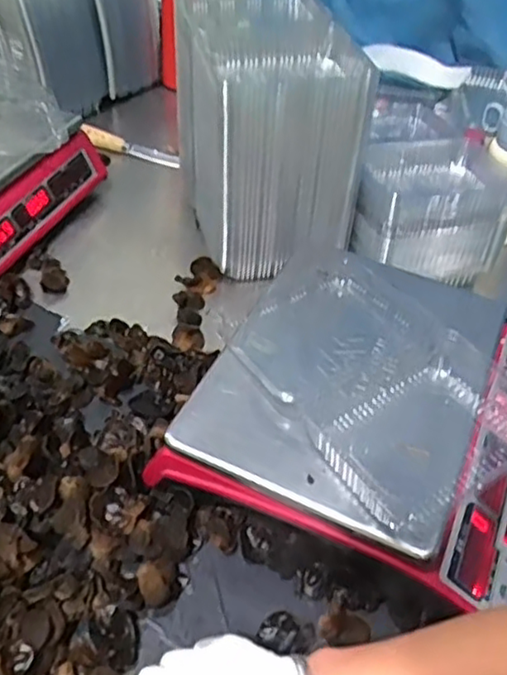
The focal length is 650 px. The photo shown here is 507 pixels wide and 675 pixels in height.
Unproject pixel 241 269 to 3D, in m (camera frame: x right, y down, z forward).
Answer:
(-0.015, -0.085, 0.798)

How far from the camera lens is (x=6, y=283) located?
76.5 cm

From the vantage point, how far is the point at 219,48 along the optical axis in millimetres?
743

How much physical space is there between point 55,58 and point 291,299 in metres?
0.67

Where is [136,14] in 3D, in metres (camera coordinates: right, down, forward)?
(-0.205, -0.567, 1.120)

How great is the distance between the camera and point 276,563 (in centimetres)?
55.0

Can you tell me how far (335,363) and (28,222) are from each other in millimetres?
464

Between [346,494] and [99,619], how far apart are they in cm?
20.6

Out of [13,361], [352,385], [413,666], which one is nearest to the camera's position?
[413,666]

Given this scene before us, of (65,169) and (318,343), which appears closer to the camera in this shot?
(318,343)

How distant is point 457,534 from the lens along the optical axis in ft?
1.56

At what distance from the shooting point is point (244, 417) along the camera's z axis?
0.53m

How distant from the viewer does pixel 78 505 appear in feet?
1.73

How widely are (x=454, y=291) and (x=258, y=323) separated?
198 millimetres

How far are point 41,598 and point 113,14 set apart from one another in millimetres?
959

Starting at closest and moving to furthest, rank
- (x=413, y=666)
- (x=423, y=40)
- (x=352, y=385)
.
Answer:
(x=413, y=666), (x=352, y=385), (x=423, y=40)

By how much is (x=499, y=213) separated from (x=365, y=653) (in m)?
0.53

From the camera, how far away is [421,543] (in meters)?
0.46

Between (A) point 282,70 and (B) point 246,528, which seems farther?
(A) point 282,70

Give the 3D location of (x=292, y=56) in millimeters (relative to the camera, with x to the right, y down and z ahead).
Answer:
(45, -326, 740)

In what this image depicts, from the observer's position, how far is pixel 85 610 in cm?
49.4

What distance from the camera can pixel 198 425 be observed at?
51.6cm

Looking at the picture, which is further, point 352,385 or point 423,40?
point 423,40
